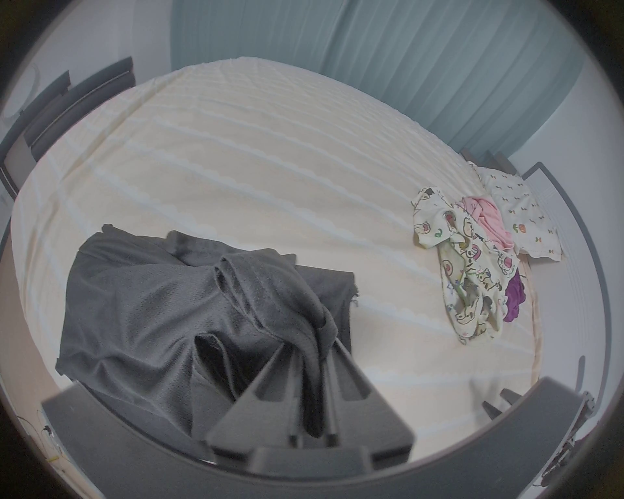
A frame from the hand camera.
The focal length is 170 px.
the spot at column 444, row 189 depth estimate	40 cm
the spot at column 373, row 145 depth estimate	37 cm
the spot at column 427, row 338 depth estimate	18 cm
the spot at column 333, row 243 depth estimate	20 cm
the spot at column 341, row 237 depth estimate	21 cm
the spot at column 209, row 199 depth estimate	18 cm
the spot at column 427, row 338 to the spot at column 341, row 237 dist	18 cm
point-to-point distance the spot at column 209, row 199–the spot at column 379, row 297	24 cm
